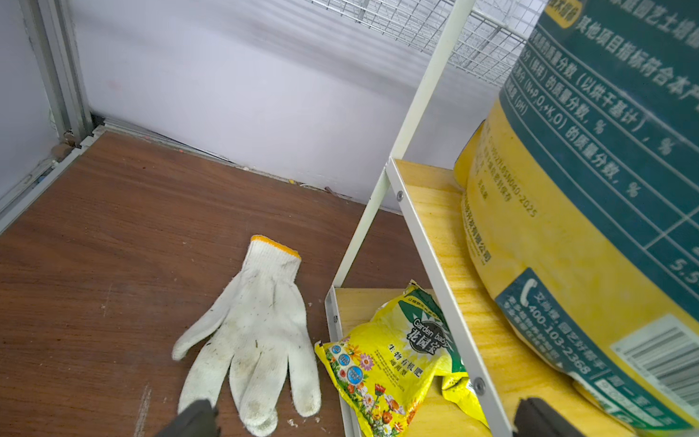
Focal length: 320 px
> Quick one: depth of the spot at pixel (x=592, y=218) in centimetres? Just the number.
12.0
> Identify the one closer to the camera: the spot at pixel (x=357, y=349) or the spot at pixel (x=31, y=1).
spot at pixel (x=357, y=349)
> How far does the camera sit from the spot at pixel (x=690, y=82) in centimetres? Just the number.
9.5
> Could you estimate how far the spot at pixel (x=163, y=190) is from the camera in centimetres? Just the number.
42.6
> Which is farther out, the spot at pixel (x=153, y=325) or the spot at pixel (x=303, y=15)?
spot at pixel (x=303, y=15)
